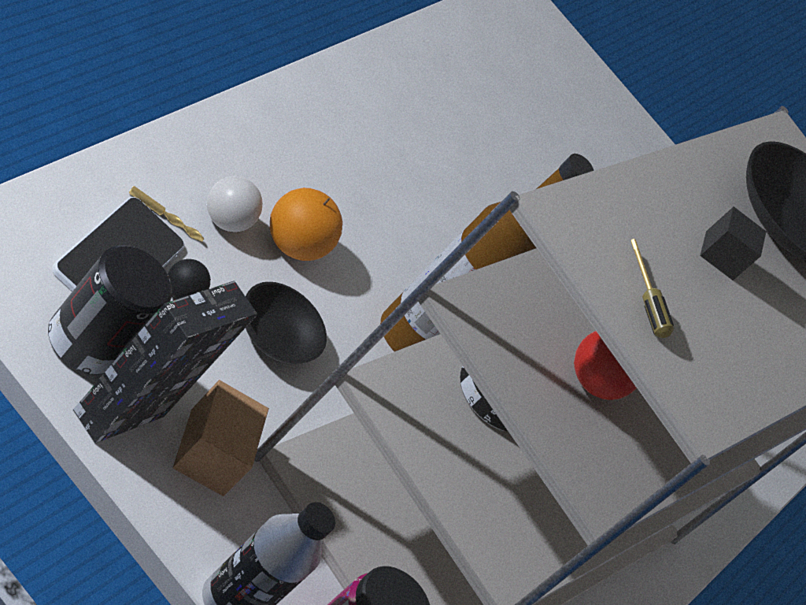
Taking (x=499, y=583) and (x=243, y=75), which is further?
(x=243, y=75)

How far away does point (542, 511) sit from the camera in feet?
6.371

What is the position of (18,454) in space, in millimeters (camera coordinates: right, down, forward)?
(-556, 219, 3024)

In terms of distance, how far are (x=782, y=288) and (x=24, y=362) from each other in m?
0.685

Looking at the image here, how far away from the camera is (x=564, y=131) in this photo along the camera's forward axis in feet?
8.549

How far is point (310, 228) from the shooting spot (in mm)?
2131

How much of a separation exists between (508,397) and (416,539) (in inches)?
11.43

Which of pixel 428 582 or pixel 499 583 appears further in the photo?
pixel 428 582

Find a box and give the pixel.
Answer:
(221,438)

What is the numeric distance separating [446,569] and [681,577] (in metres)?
0.336

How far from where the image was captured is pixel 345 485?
201.4cm

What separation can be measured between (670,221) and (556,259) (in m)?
0.166

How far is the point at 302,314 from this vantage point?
2.116 meters

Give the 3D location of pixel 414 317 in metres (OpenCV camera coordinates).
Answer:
(0.012, 0.016, 2.156)

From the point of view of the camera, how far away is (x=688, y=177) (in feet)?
6.204

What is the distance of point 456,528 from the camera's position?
6.114ft

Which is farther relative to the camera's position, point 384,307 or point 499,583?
point 384,307

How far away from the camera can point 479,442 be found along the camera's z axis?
6.390 feet

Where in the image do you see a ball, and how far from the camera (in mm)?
(188, 277), 2019 mm
